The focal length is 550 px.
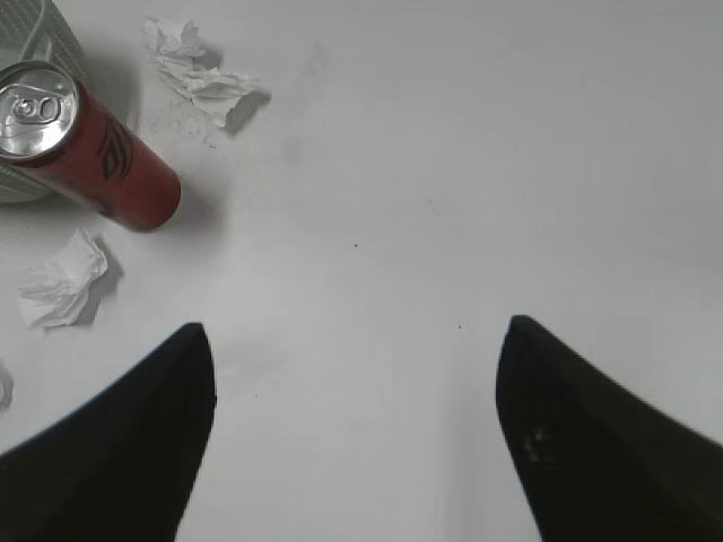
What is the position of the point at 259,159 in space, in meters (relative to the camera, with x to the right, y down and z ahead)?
(-0.080, -0.069, 0.422)

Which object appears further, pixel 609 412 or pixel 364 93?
pixel 364 93

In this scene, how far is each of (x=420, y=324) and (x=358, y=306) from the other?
4.6 centimetres

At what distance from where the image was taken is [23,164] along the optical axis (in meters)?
0.28

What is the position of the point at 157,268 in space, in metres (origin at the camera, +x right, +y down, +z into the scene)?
(-0.151, 0.013, 0.407)

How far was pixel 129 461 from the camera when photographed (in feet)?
0.26

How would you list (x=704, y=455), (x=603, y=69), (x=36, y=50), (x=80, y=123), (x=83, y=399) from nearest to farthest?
(x=704, y=455), (x=80, y=123), (x=36, y=50), (x=83, y=399), (x=603, y=69)

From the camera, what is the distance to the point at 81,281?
390mm

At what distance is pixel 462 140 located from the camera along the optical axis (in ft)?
1.37

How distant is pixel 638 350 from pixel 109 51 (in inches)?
18.01

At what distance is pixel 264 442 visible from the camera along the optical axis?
0.38 metres

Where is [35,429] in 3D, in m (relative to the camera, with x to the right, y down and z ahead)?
(-0.227, 0.124, 0.387)

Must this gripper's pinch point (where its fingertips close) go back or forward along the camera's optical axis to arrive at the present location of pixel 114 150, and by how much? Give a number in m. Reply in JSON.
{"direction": "forward", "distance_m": 0.194}

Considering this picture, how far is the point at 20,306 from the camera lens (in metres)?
0.41

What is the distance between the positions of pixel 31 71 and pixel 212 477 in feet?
0.88

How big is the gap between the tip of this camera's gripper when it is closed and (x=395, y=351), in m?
0.27

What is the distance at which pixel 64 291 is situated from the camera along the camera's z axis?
1.263 ft

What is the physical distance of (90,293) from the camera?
40.5cm

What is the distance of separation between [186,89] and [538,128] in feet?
0.87

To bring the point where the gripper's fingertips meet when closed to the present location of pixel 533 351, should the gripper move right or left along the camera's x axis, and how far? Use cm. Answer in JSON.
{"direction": "right", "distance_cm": 3.3}

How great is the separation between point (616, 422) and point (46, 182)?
314mm

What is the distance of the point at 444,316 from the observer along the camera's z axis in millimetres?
390

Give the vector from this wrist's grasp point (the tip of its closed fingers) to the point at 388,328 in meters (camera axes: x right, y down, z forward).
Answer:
(0.018, 0.029, 0.269)

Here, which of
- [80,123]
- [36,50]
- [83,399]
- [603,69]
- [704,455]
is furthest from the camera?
[603,69]

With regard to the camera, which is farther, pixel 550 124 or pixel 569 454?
pixel 550 124

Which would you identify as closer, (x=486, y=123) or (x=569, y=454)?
(x=569, y=454)
